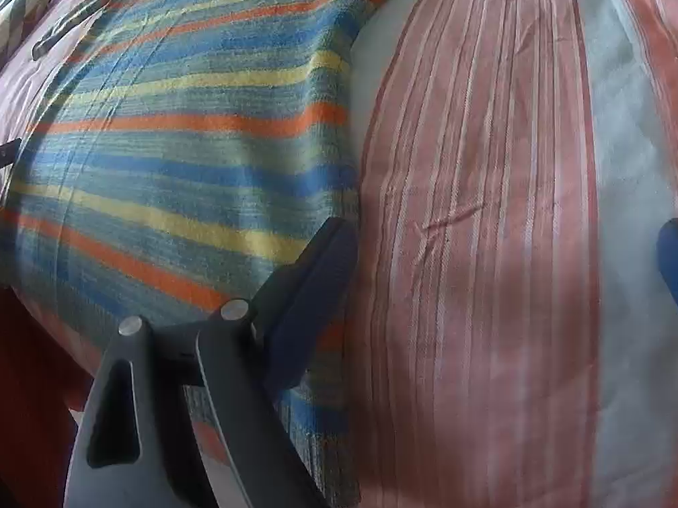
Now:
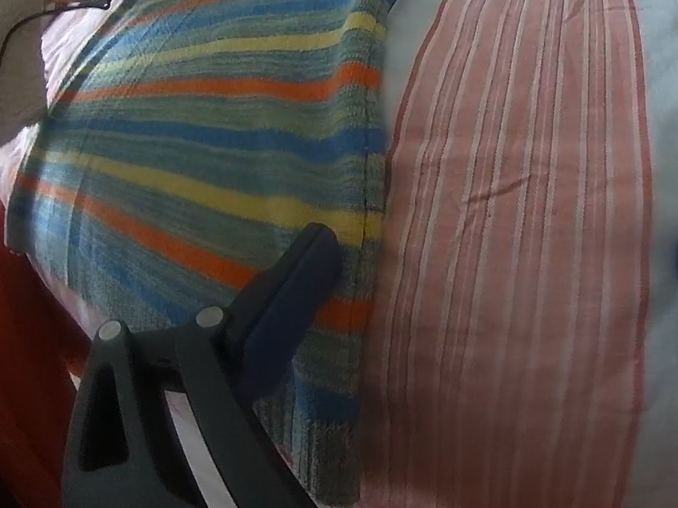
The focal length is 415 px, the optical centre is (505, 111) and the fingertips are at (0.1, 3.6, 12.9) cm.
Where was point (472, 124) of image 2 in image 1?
[431, 158]
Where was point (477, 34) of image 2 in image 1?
[434, 69]
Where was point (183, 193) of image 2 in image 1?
[168, 228]
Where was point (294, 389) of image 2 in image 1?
[289, 406]
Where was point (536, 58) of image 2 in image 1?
[489, 92]
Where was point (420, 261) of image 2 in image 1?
[389, 284]
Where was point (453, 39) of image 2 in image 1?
[412, 75]
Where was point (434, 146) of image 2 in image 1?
[397, 179]
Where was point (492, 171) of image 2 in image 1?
[450, 200]
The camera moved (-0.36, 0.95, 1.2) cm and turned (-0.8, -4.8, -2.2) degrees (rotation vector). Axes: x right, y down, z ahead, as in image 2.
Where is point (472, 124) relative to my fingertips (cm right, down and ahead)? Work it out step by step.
Same point in image 1: (431, 158)
Lens distortion: small
Without the rotation = (431, 158) rotated by (0.8, 4.8, 2.2) degrees = (465, 149)
Shift in y = 149 - 124 = 25 px
Pixels from centre = 149 - 111 = 38 px
Depth = (focal length · move down - pixels from centre · move ahead) / shift = (415 · 0.95 - 38 · 1.2) / 25 = (394.25 - 45.6) / 25 = 348.65 / 25 = 13.9 cm
Right of the camera = (x - centre x) · depth / focal length = (472 - 505) · 13.9 / 415 = -1.1 cm
Down from the camera = (y - centre y) · depth / focal length = (124 - 111) · 13.9 / 415 = 0.4 cm
From the fingertips = (right, down, depth) - fingertips = (-1.1, 0.4, 13.9) - (0.1, 3.6, 12.9) = (-1.2, -3.2, 1.0) cm
Between the fingers? no
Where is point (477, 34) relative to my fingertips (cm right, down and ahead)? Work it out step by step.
Same point in image 1: (434, 69)
Lens distortion: small
Without the rotation = (434, 69) rotated by (0.8, 4.8, 2.2) degrees = (471, 62)
Shift in y = 62 - 34 = 28 px
Pixels from centre = 62 - 111 = -49 px
Depth = (focal length · move down - pixels from centre · move ahead) / shift = (415 · 0.95 - (-49) · 1.2) / 28 = (394.25 - (-58.8)) / 28 = 453.05 / 28 = 16.2 cm
Right of the camera = (x - centre x) · depth / focal length = (477 - 505) · 16.2 / 415 = -1.1 cm
Down from the camera = (y - centre y) · depth / focal length = (34 - 111) · 16.2 / 415 = -3.0 cm
From the fingertips = (right, down, depth) - fingertips = (-1.1, -3.0, 16.2) - (0.1, 3.6, 12.9) = (-1.2, -6.6, 3.3) cm
Between the fingers? no
